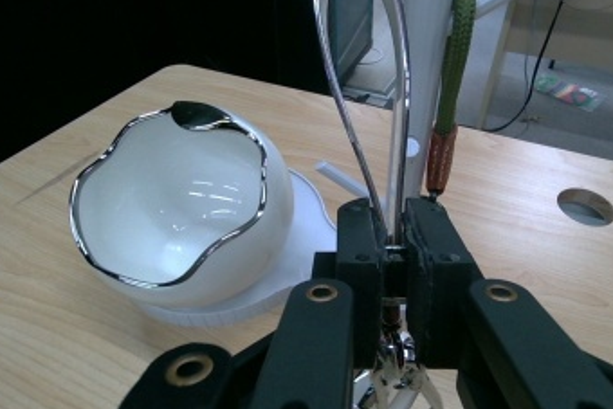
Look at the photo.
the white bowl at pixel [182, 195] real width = 122mm
